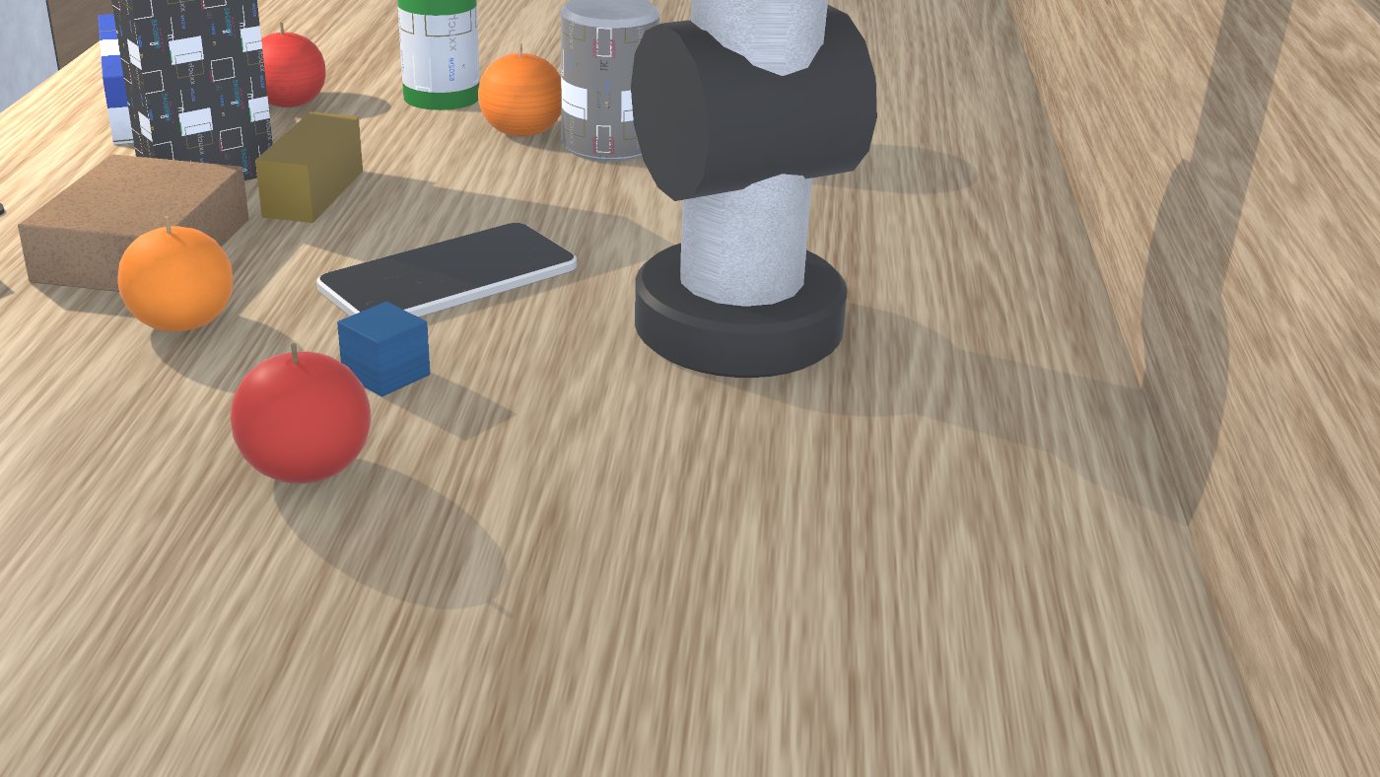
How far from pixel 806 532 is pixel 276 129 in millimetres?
647

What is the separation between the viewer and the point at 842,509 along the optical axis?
775 mm

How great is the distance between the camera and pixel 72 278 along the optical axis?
95.4cm

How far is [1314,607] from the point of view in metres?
0.589

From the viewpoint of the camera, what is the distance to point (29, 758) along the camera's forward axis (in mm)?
606

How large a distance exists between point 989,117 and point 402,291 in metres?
0.566

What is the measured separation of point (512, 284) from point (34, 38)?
1.001 metres

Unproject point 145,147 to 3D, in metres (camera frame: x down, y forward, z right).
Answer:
(-0.168, 1.070, -0.380)

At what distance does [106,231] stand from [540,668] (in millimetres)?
455

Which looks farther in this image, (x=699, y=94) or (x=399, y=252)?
(x=399, y=252)

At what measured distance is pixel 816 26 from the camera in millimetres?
821

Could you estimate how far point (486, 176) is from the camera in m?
1.134

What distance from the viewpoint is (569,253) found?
39.56 inches

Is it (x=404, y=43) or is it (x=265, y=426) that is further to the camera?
(x=404, y=43)

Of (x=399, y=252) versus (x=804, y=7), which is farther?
(x=399, y=252)

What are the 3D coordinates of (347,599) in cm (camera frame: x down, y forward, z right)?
(9.6, 69.9, -15.6)

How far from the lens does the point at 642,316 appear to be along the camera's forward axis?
90.8cm
